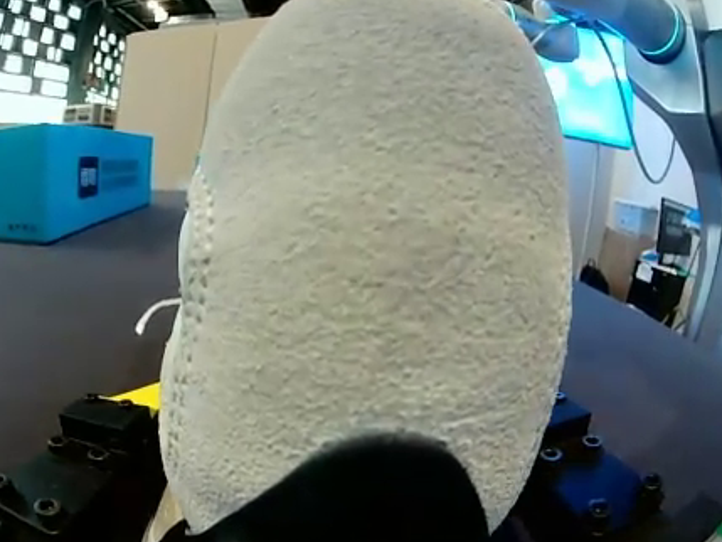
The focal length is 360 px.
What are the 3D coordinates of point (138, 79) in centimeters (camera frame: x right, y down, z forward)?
(-163.7, -141.5, 199.1)

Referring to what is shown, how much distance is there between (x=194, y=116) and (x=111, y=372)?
2485 mm

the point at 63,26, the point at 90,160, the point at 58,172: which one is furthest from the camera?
the point at 63,26

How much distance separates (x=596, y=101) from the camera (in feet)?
4.642

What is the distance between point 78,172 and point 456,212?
0.481m

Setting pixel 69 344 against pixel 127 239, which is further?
pixel 127 239

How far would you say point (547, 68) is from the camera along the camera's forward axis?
1.489 metres

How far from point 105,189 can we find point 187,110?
2.113m

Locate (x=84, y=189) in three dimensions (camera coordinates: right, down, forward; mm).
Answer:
(-364, -103, 358)

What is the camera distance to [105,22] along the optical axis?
4124 mm

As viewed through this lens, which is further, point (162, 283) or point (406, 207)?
point (162, 283)

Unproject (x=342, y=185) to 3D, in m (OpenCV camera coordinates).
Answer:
(-0.002, -0.011, 0.045)

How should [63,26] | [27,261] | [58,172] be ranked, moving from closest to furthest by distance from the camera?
[27,261] → [58,172] → [63,26]

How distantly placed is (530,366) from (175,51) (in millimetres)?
2817

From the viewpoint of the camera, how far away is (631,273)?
2148 millimetres

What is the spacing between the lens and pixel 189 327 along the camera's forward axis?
47 millimetres

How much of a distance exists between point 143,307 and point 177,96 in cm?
250.7

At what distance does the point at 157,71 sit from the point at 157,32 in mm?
336

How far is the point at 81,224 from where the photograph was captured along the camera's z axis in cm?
36.0

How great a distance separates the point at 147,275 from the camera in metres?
0.261

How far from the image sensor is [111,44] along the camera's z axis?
175.15 inches

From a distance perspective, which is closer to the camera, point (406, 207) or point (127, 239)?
point (406, 207)

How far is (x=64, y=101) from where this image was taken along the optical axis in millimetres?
4139
